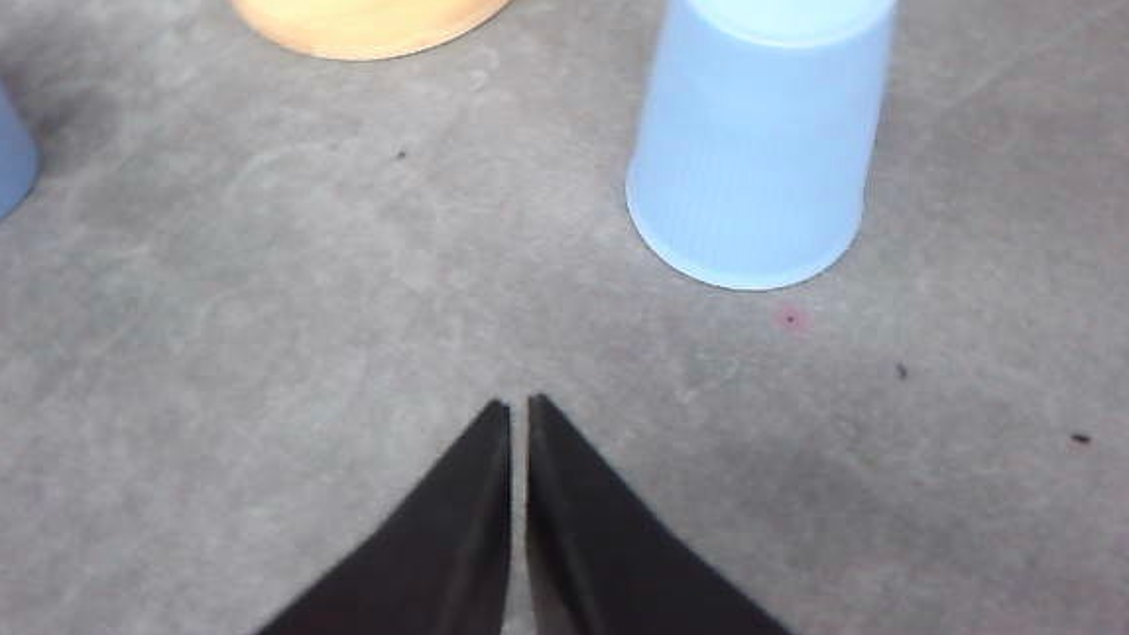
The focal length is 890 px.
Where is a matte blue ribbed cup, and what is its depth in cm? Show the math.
Location: (746, 179)
Opposite edges: (654, 70), (878, 115)
Span in the image = √((878 - 654)² + (115 - 70)²) = 228 px
Actual span ≈ 6.7 cm
Distance = focal length · actual span / span in the image = 890 · 6.7 / 228 = 26.2 cm
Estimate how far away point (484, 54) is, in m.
0.375
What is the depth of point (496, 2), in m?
0.383
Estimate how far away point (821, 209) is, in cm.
28.1
